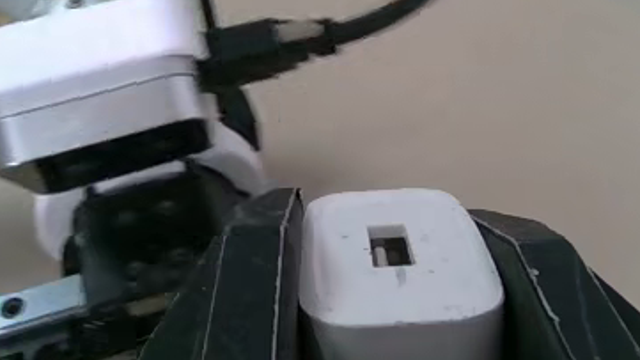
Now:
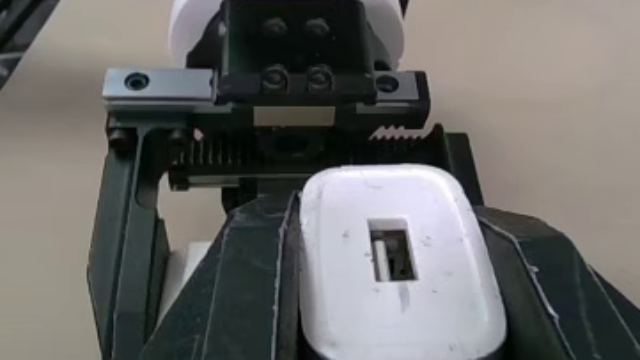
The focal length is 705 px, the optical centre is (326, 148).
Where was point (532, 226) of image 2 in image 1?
on the gripper
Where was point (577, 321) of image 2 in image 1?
on the gripper
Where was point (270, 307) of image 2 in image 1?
on the gripper
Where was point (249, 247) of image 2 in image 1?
on the gripper
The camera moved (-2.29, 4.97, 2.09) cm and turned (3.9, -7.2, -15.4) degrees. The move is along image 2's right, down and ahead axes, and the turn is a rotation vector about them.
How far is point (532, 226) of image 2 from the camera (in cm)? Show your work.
Same point in image 1: it moves with the camera, so can't triangulate
Depth by eye: about 8.4 cm
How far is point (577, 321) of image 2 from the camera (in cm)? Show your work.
Same point in image 1: it moves with the camera, so can't triangulate
Depth by eye: about 6.6 cm
